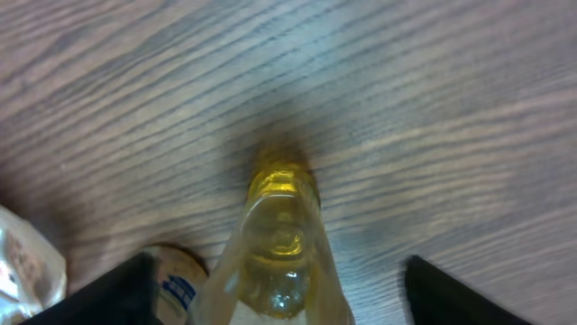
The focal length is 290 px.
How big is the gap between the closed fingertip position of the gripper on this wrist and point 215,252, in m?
0.115

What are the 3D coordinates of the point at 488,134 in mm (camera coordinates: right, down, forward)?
(125, -17, 178)

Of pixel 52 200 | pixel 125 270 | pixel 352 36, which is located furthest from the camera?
pixel 52 200

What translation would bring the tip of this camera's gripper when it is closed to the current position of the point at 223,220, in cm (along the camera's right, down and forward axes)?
(-4.1, 0.4, 9.8)

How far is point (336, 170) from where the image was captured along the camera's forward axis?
0.606ft

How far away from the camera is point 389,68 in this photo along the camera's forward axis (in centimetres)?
17.3

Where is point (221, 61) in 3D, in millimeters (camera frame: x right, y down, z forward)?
(-39, -59, 175)

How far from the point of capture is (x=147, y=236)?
0.196 m

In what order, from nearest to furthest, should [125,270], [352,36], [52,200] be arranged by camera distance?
1. [125,270]
2. [352,36]
3. [52,200]

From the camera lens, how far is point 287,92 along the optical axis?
0.177m

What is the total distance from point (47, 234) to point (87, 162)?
60 millimetres

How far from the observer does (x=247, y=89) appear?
0.177 metres

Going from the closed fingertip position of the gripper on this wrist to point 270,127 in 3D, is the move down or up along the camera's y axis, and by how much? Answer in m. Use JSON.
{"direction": "up", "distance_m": 0.055}

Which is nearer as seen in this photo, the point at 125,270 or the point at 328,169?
the point at 125,270

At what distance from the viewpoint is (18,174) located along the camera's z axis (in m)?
0.190

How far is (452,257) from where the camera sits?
193 mm

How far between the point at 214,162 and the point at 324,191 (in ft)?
0.238

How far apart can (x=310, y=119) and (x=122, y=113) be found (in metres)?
0.118

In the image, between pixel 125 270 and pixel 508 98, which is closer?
pixel 125 270

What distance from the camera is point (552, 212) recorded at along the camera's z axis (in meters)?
0.186

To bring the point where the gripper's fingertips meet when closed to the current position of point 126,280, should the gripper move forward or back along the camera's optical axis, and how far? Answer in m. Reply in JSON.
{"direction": "back", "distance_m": 0.022}

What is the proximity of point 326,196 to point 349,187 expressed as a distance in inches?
0.61

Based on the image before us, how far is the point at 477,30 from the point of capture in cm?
16.8

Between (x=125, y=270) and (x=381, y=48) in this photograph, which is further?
(x=381, y=48)

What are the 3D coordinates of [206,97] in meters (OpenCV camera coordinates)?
(-0.049, -0.039, 0.179)

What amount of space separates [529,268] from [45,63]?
1.105 feet

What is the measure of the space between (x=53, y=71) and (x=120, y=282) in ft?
0.560
